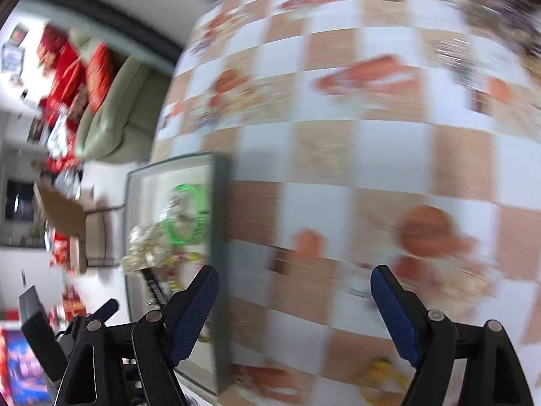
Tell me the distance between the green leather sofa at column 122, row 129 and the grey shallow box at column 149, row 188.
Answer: 0.685 meters
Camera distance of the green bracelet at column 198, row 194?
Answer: 0.260 meters
